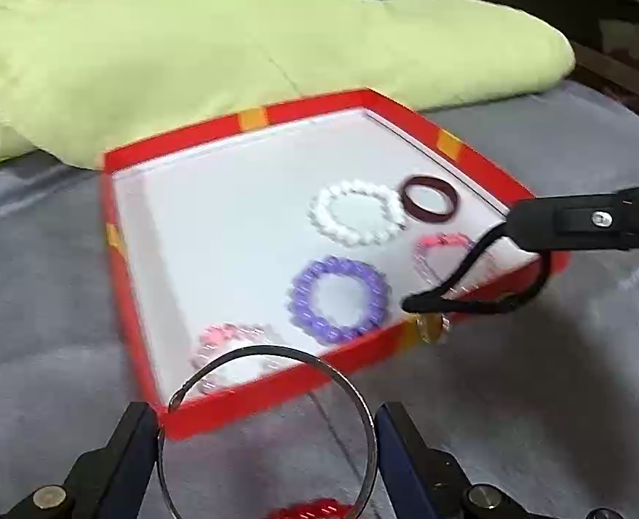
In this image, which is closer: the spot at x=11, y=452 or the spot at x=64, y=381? spot at x=11, y=452
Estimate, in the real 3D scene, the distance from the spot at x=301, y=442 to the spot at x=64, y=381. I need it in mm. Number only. 135
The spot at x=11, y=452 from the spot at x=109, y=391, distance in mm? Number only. 66
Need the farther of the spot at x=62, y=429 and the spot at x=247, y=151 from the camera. spot at x=247, y=151
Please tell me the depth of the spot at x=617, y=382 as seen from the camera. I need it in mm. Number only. 205
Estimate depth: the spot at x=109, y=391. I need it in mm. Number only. 209
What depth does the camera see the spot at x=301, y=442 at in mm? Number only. 191
